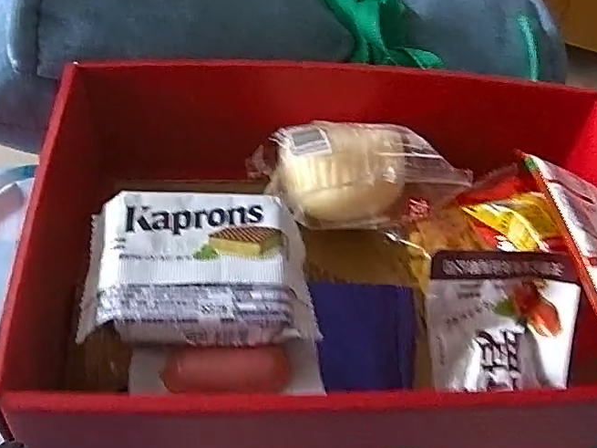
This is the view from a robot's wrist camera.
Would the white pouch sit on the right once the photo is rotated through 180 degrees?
no

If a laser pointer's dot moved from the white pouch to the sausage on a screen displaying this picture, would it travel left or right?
left

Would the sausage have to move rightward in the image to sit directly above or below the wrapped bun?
yes

